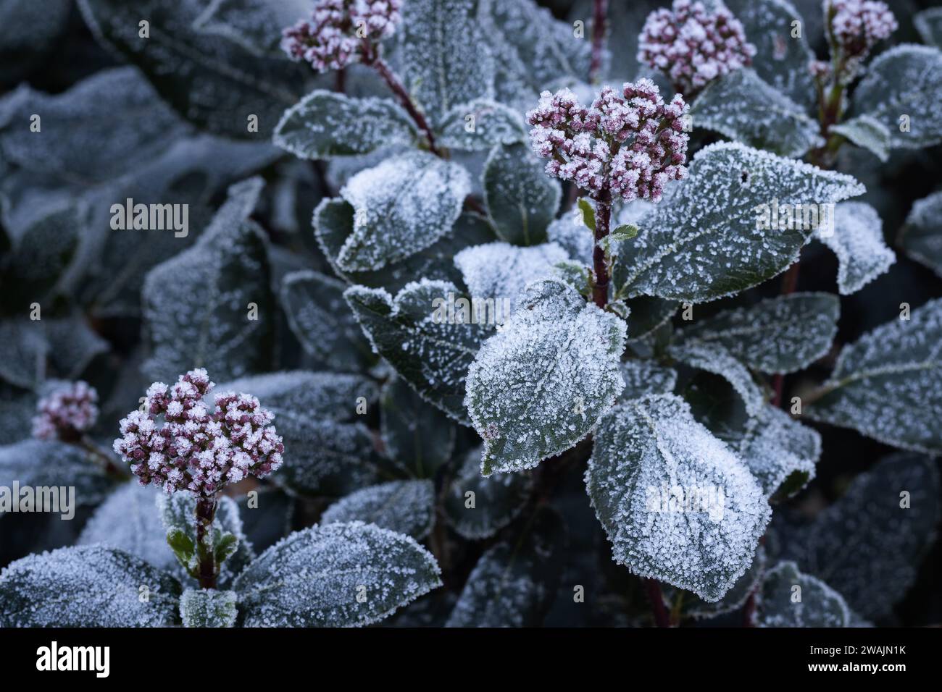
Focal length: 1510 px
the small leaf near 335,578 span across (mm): 29
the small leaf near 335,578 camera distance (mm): 437
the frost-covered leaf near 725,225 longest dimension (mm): 71
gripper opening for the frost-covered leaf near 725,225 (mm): 39
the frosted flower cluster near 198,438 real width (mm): 46
